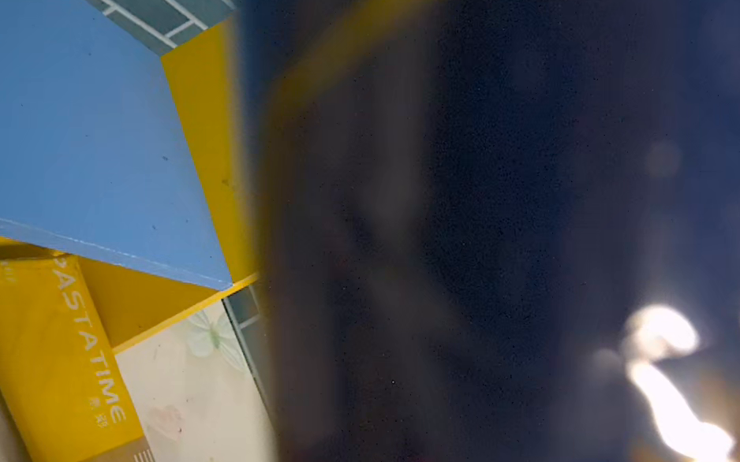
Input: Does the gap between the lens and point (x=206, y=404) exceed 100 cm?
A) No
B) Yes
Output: A)
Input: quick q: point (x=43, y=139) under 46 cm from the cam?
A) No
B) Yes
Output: B)
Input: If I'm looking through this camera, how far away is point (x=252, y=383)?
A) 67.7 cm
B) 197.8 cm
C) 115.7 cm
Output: A)
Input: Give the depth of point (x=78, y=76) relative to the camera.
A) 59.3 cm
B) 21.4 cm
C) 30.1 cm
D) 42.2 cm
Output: D)
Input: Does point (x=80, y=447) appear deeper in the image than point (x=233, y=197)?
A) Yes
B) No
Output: B)
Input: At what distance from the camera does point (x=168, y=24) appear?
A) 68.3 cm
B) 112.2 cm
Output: A)
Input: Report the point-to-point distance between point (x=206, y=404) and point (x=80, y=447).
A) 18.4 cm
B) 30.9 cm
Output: A)
